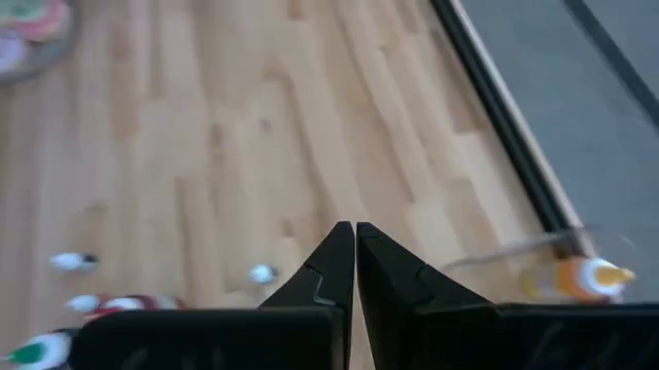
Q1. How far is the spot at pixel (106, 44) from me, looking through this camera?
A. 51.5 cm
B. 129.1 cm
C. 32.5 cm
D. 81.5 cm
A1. A.

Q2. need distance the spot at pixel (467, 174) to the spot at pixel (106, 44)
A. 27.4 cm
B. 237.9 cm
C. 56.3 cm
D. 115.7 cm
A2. C.

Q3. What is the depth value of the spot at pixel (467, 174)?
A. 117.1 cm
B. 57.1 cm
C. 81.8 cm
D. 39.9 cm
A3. D.

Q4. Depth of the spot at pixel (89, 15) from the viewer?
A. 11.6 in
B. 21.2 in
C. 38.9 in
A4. B.

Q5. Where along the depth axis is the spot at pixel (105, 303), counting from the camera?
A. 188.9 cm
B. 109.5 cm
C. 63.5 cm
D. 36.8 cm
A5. D.

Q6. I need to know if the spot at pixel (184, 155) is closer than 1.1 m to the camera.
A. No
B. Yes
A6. B.

